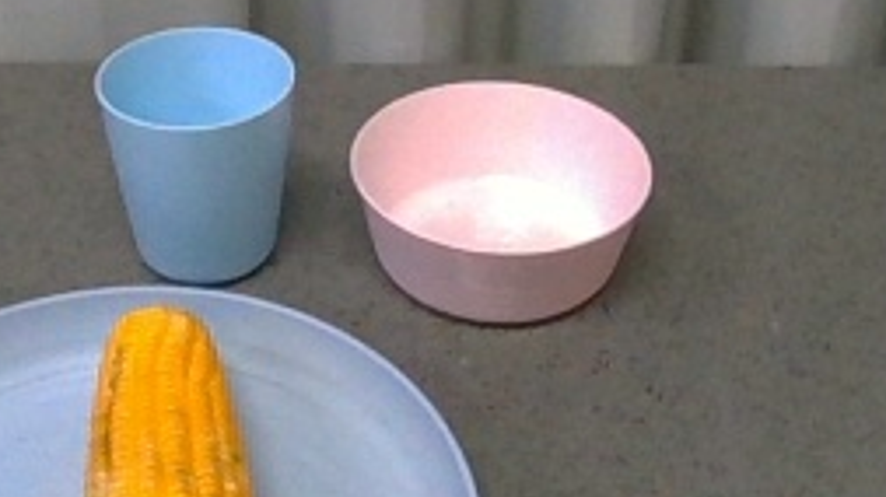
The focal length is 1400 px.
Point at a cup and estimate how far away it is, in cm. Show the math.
Position in the image: (208, 225)
Edges: (113, 154), (285, 154)
Span in the image = 285 - 113 = 172 px
Actual span ≈ 6.5 cm
Distance = focal length × actual span / span in the image = 1400 × 6.5 / 172 = 52.9 cm
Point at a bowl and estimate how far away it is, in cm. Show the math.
Position in the image: (502, 190)
Edges: (365, 203), (642, 203)
Span in the image = 642 - 365 = 277 px
Actual span ≈ 11.2 cm
Distance = focal length × actual span / span in the image = 1400 × 11.2 / 277 = 56.6 cm
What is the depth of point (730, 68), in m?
0.718
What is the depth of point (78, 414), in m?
0.487
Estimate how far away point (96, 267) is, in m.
0.572
